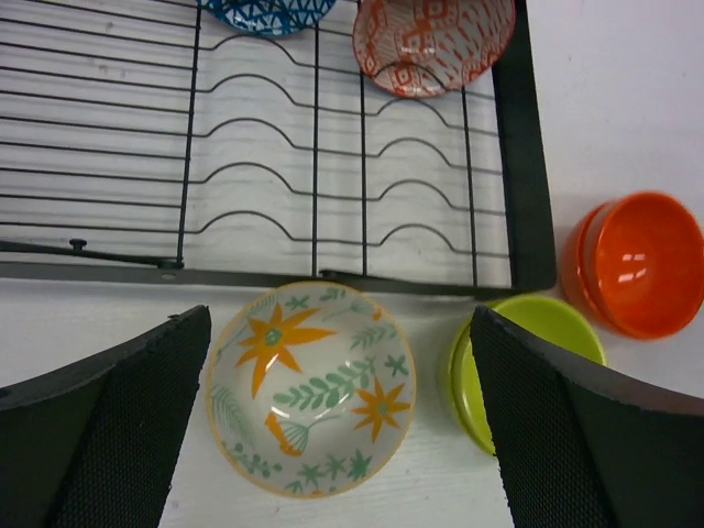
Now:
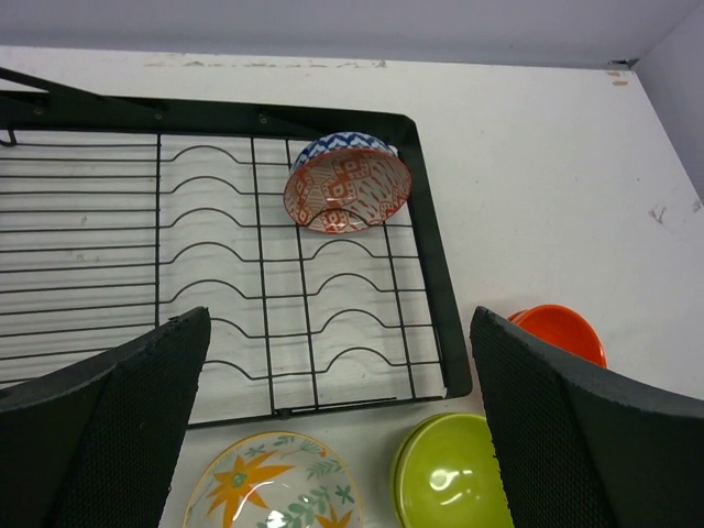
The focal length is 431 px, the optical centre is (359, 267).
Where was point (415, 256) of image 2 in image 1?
[495, 133]
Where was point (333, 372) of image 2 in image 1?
[386, 248]
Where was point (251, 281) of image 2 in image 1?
[302, 129]
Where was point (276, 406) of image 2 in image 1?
[319, 269]
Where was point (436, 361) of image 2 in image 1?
[505, 254]
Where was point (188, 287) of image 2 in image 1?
[227, 124]
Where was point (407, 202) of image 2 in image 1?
[493, 69]
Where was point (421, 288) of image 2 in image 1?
[498, 170]
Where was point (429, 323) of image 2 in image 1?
[503, 211]
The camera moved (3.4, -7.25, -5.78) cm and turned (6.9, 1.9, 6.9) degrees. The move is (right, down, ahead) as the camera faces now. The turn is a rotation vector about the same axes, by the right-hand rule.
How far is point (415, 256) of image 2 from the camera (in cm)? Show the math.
Same point in image 1: (495, 133)
Lens distortion: small
Corrected for the turn = (495, 133) rotated by (-6.9, -1.9, -6.9) degrees = (462, 175)
Shift in y = 175 - 256 = -81 px
Pixels from centre = 175 - 267 = -92 px
Depth = (focal length * move down - pixels from centre * move ahead) / shift = (431 * (-7.25) - (-92) * (-5.78)) / (-81) = (-3124.75 - 531.76) / (-81) = -3656.51 / (-81) = 45.1 cm
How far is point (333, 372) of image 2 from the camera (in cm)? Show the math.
Same point in image 1: (386, 248)
Lens distortion: small
Corrected for the turn = (386, 248) rotated by (-6.9, -1.9, -6.9) degrees = (372, 298)
Shift in y = 298 - 372 = -74 px
Pixels from centre = 298 - 267 = 31 px
Depth = (focal length * move down - pixels from centre * move ahead) / shift = (431 * (-7.25) - 31 * (-5.78)) / (-74) = (-3124.75 - (-179.18)) / (-74) = -2945.57 / (-74) = 39.8 cm
